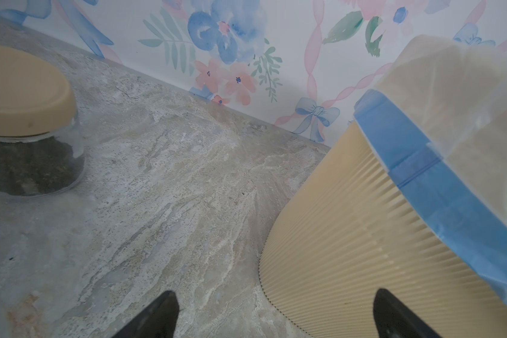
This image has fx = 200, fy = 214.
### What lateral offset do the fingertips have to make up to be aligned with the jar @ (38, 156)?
Should be 22 centimeters to the left.

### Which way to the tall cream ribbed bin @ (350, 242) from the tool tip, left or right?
right

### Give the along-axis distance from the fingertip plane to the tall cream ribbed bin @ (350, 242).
That'd be 7 centimeters.

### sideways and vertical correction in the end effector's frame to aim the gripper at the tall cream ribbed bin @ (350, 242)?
The gripper should go 6 centimeters to the right and 3 centimeters down.

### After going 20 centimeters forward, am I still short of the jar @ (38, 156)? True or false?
false

